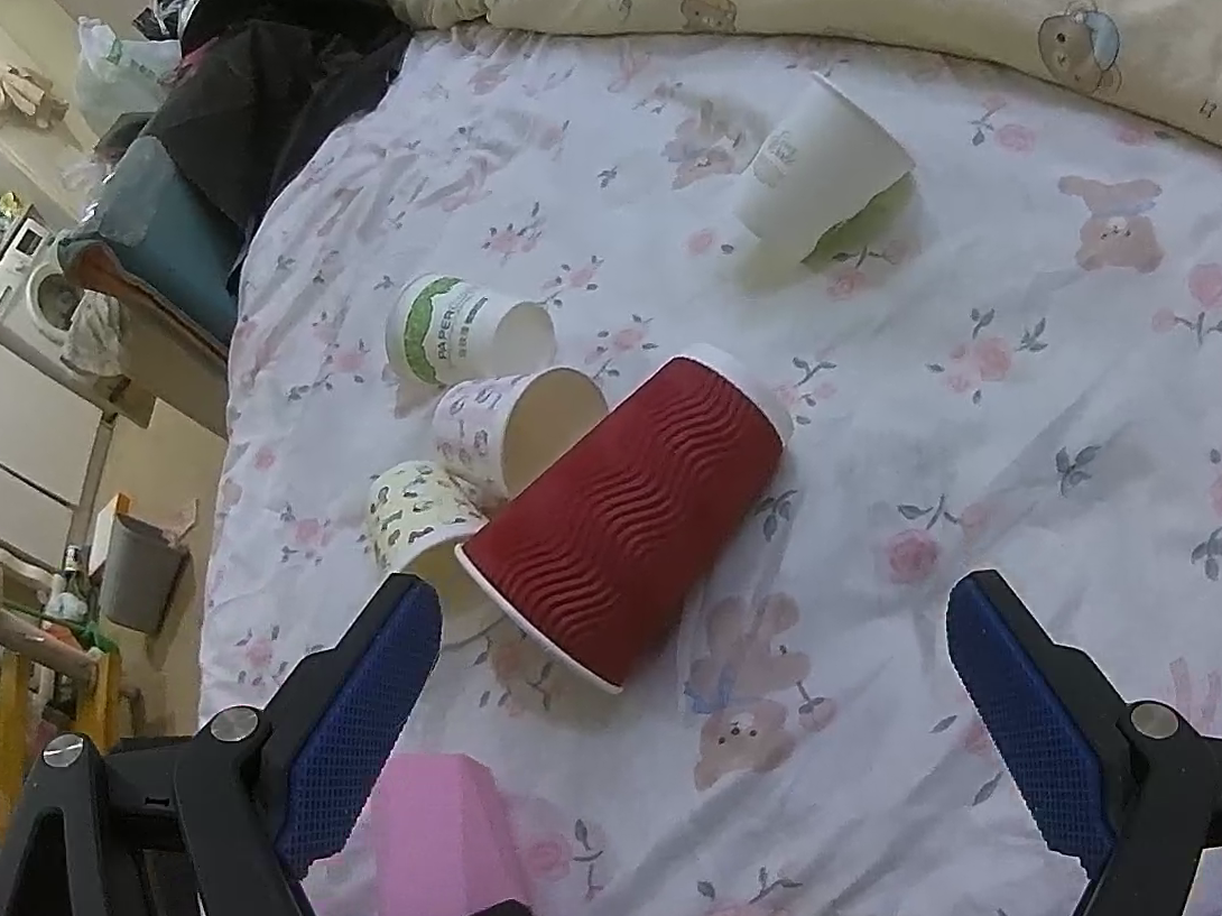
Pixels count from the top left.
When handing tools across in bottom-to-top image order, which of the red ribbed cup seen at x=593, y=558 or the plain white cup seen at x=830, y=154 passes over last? the plain white cup
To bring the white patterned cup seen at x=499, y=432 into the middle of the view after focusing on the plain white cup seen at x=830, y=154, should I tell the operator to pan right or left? left
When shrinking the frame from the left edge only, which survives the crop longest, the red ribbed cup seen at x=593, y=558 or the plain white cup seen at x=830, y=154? the plain white cup
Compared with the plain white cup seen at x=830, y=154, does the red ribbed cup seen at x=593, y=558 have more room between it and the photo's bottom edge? no
